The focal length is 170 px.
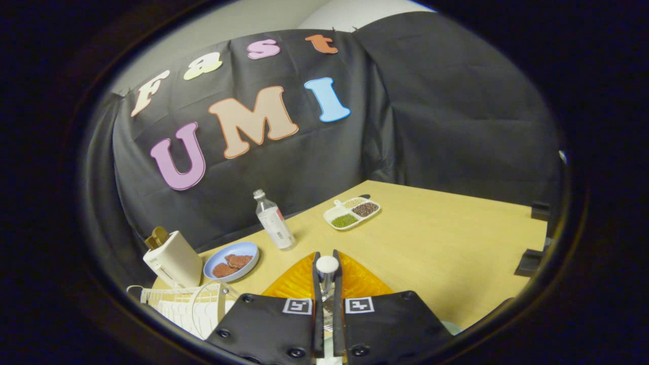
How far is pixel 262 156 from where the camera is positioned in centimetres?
70.3

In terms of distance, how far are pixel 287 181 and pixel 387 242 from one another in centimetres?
56.7

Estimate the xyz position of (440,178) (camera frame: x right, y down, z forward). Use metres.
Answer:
(0.620, -0.067, 0.762)

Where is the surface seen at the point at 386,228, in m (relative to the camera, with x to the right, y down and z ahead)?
(0.149, 0.116, 0.393)

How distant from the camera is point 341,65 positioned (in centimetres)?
74.6

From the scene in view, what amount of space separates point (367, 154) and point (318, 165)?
28.1 cm

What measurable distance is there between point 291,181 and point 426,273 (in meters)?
0.694

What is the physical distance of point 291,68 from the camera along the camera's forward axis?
2.143 ft

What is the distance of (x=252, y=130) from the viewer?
0.657m

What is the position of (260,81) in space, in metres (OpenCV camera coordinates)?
(-0.338, -0.618, 0.612)

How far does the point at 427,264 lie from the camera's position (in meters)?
0.234

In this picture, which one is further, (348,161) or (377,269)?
(348,161)

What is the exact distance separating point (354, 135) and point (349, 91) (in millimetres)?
319

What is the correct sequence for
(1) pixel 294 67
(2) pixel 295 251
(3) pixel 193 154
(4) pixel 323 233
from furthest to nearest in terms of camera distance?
(1) pixel 294 67 → (3) pixel 193 154 → (4) pixel 323 233 → (2) pixel 295 251

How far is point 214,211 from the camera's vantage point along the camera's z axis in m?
0.649

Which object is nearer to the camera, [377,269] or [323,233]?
[377,269]

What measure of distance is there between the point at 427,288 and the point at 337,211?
1.317ft

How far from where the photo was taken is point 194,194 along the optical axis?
1.950ft

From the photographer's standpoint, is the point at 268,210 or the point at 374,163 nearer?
the point at 268,210

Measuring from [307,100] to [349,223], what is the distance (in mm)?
716

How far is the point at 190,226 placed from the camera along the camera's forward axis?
59.8 cm

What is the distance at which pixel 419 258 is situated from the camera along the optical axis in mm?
258

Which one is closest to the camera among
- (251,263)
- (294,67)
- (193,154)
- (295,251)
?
(251,263)
